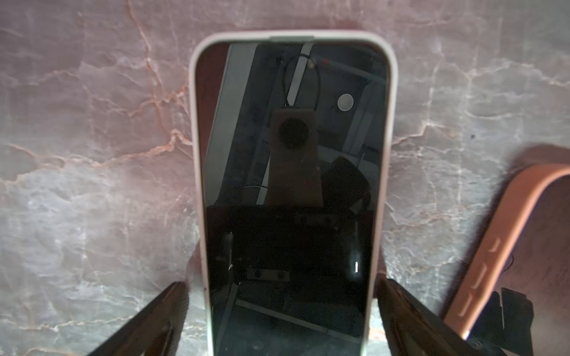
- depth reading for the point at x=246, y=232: 3 inches
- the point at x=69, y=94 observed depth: 3 inches
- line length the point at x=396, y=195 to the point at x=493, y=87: 2 inches
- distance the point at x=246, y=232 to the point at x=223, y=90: 2 inches
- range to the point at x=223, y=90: 3 inches
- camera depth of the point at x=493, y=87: 3 inches
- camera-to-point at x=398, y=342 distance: 3 inches
